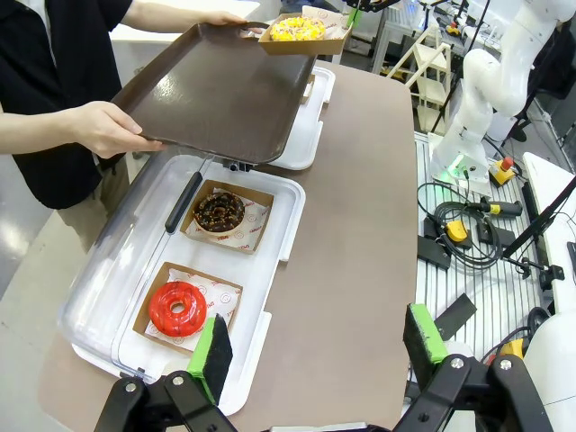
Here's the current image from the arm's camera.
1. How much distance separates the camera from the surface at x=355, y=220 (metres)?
0.65 m
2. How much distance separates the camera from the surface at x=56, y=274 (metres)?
1.39 m
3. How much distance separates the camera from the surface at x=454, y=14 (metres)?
2.00 m
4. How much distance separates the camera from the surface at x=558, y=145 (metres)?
2.57 m
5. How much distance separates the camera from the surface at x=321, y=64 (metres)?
1.01 m
